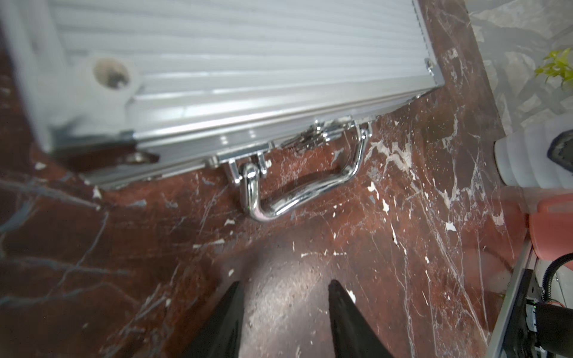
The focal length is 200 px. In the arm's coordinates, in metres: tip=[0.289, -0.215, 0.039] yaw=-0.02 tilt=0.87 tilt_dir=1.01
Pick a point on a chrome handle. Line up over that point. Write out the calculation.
Chrome handle: at (303, 194)
Spot straight below the gripper: (260, 279)
Error right in the image ≈ 0.024 m
Error up in the image ≈ 0.047 m
Image right, in the arm's axes = (cos(yaw), sin(yaw)) = (cos(-0.02), sin(-0.02)) = (1.000, -0.020)
Image up, in the arm's axes = (-sin(yaw), cos(yaw)) = (0.020, 1.000)
Move = error right × image right + error up × image up = 0.024 × (1.000, -0.020) + 0.047 × (0.020, 1.000) = (0.025, 0.047) m
Goal = tip + move = (0.289, -0.215) + (0.025, 0.047) = (0.314, -0.168) m
Length of the move = √(0.025² + 0.047²) = 0.053 m
Lined up already (within 0.02 m)? 0.053 ≥ 0.02, so no
